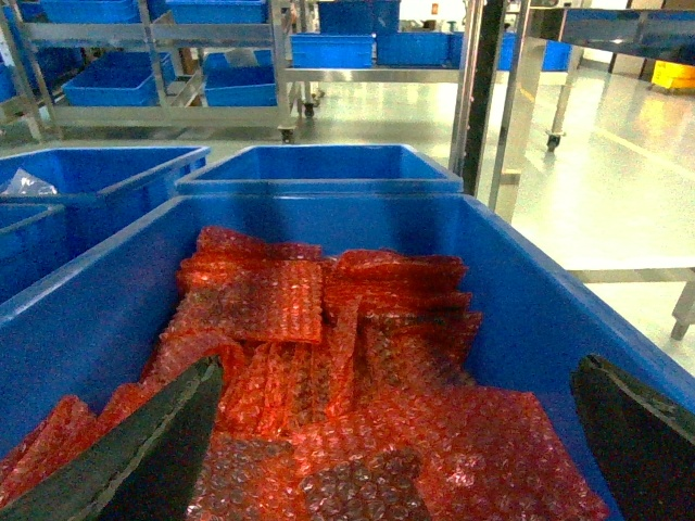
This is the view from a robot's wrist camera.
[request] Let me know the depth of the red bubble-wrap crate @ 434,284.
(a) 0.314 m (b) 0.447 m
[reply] (b)
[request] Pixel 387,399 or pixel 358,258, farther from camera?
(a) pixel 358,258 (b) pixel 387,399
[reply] (a)
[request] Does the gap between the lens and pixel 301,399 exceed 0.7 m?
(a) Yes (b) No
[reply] (b)
